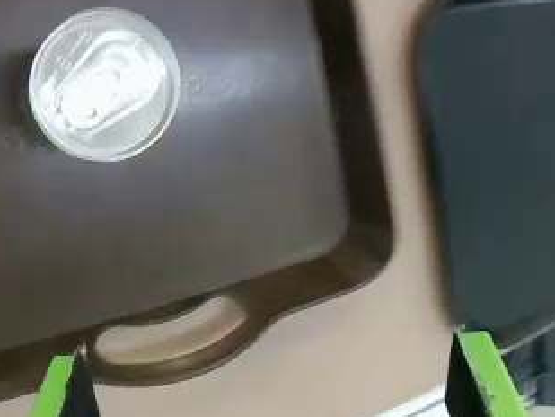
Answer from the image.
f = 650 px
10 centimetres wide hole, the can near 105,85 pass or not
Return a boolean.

True

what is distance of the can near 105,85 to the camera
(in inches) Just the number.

8.7

